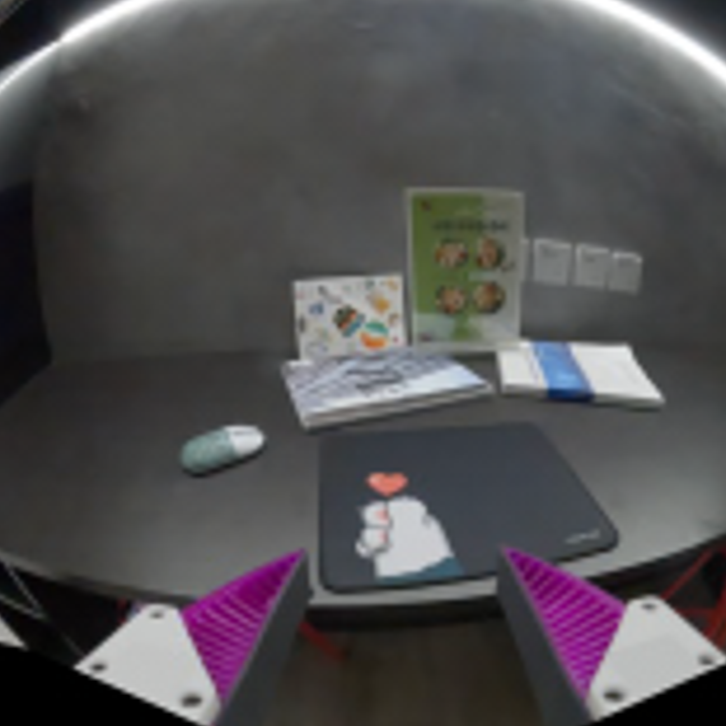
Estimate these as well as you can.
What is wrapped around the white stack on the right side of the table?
A blue band is wrapped around the white stack.

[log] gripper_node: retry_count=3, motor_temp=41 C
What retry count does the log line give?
The log line gives a retry count of 3.

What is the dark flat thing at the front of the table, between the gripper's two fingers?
A mouse pad.

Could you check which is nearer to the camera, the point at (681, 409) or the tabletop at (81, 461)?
the tabletop at (81, 461)

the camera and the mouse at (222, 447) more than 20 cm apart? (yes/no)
yes

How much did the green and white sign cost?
Can't tell from the photo.

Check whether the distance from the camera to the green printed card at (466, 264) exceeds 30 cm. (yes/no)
yes

